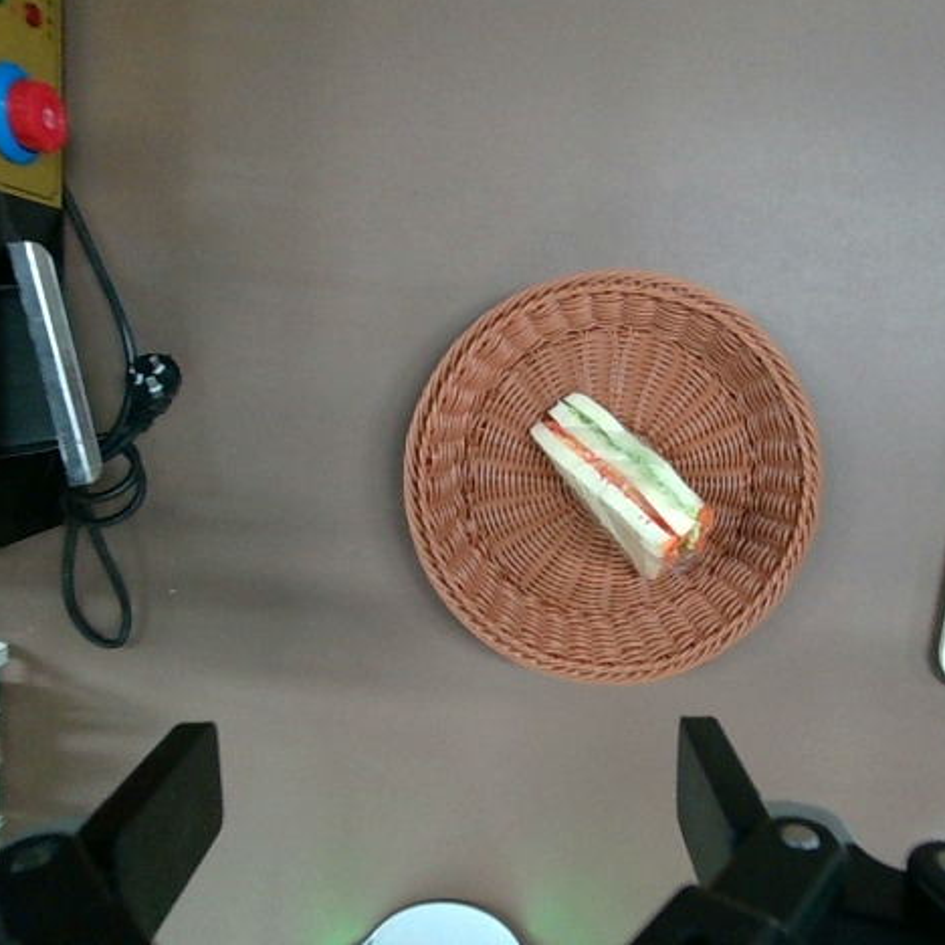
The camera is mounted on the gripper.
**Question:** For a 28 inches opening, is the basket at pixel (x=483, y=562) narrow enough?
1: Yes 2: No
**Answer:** 1

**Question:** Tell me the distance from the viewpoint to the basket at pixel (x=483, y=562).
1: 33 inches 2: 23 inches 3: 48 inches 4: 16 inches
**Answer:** 2

